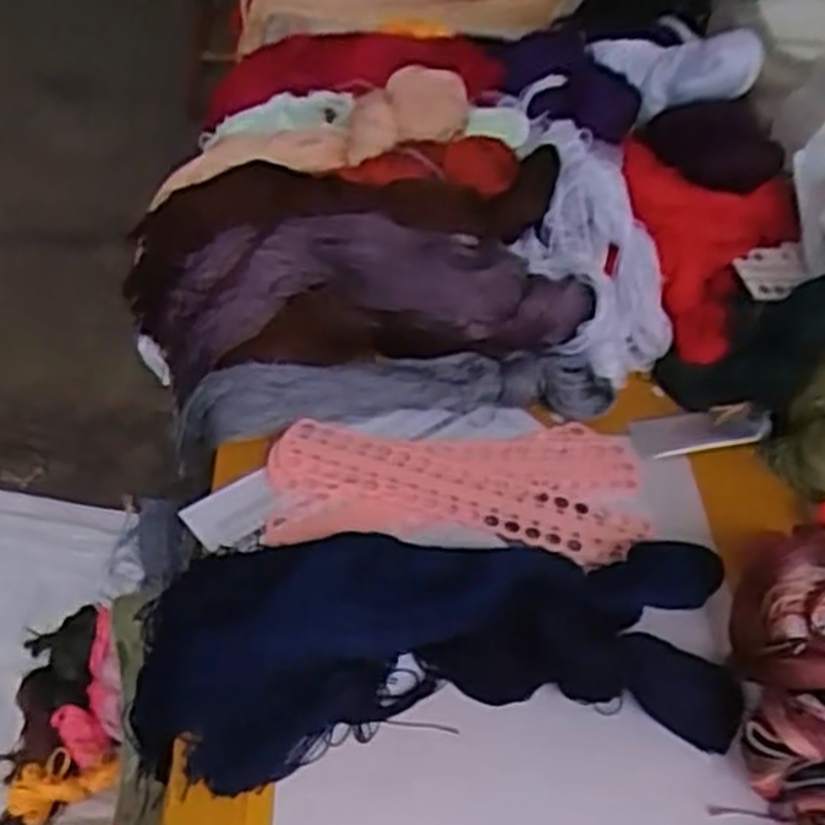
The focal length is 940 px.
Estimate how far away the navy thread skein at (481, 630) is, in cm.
60.1
